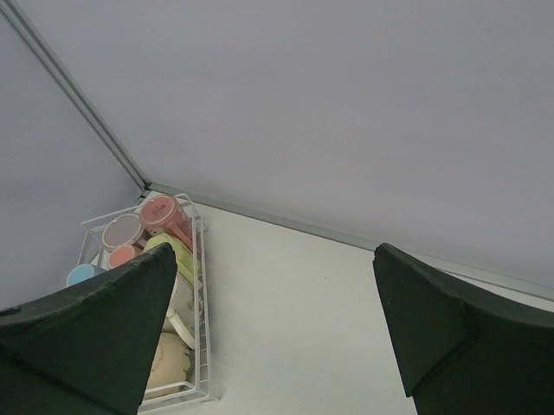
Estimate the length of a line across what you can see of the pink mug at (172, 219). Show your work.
Actual size ≈ 10.7 cm
Edges: (142, 208), (191, 227)
Size in the image = √((191 − 142)² + (227 − 208)²) = 53 px
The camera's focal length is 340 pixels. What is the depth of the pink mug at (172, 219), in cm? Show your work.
Distance = focal length × actual size ÷ size in the image = 340 × 10.7 ÷ 53 = 68.6 cm
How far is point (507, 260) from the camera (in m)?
0.58
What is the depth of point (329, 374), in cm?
57.3
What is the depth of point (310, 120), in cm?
55.3
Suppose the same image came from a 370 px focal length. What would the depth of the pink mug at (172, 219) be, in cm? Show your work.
Distance = focal length × actual size ÷ size in the image = 370 × 10.7 ÷ 53 = 74.7 cm
